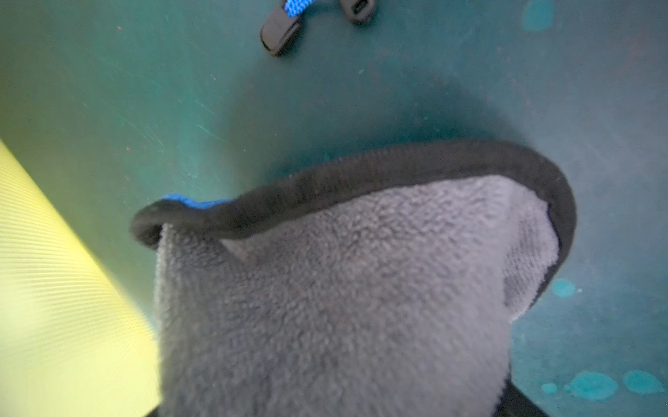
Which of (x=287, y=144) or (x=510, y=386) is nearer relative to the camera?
(x=510, y=386)

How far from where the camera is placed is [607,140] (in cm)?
8.4

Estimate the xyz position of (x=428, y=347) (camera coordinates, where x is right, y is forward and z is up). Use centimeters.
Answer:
(2.8, 6.8, -3.8)

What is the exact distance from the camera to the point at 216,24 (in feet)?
0.375

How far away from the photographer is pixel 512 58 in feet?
0.274

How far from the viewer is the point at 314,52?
10.4 centimetres

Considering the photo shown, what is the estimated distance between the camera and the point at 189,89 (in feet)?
0.428

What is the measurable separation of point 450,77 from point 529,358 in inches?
5.22

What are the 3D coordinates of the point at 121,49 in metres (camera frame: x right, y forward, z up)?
(-0.123, 0.136, 0.086)

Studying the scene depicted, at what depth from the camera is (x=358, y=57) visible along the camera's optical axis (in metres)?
0.099

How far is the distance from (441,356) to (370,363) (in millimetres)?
21

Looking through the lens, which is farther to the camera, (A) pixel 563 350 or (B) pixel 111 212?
(B) pixel 111 212

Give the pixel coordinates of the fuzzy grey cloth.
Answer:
(343, 288)

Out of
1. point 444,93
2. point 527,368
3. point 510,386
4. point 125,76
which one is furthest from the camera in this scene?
point 125,76

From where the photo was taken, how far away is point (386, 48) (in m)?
0.094

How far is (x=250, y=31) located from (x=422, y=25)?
0.252 feet

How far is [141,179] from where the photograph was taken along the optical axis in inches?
6.49

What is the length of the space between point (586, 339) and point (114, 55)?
285 millimetres
